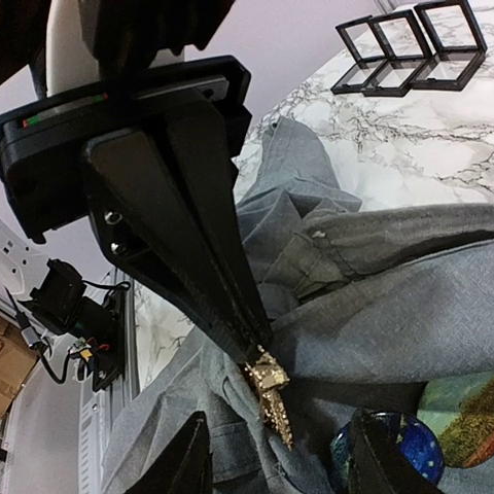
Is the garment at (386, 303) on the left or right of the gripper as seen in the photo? Right!
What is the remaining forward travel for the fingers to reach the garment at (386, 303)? 0.031 meters ahead.
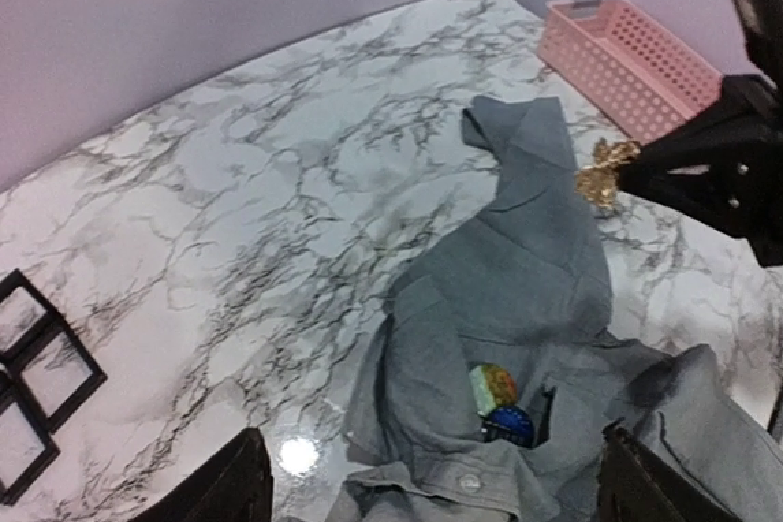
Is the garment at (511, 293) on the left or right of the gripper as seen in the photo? Right!
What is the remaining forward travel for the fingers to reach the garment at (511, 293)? 0.269 meters ahead.
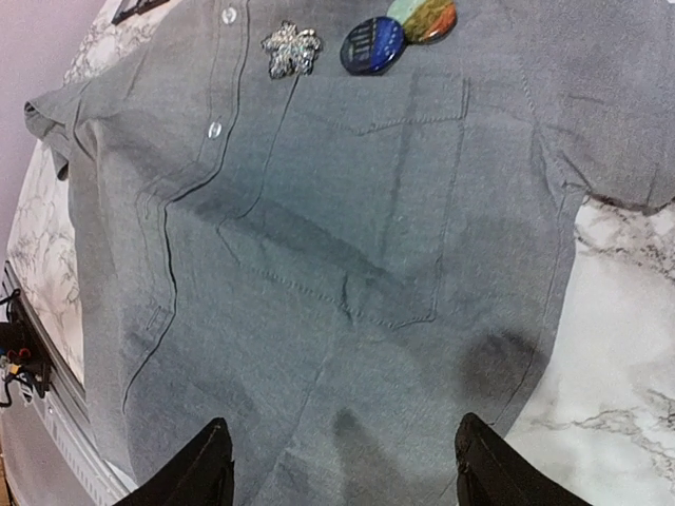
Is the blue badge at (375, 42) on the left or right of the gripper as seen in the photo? Right!
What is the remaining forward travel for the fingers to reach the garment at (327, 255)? 0.106 meters ahead.
